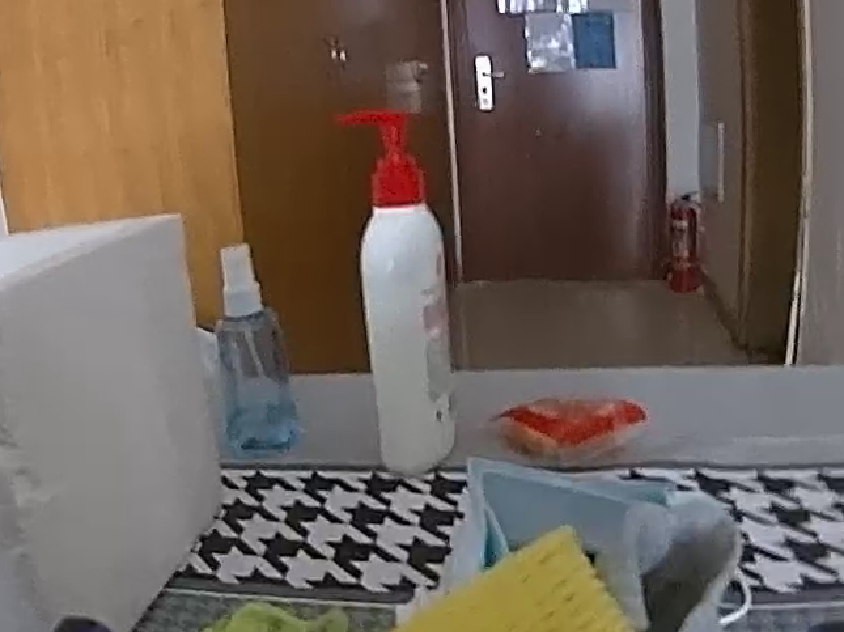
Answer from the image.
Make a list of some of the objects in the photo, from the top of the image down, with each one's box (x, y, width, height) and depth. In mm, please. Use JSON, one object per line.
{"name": "white pump bottle", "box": [342, 111, 115, 363], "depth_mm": 411}
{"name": "red fire extinguisher", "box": [667, 195, 34, 99], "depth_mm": 3622}
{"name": "clear spray bottle", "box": [215, 245, 85, 212], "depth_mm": 486}
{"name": "red snack packet", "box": [496, 398, 152, 65], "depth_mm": 456}
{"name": "blue face mask", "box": [467, 459, 203, 109], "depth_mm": 352}

